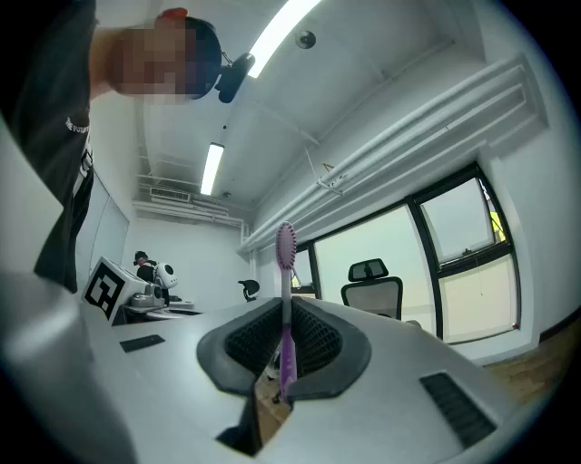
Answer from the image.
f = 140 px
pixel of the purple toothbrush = column 286, row 300
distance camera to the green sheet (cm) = Not in this picture
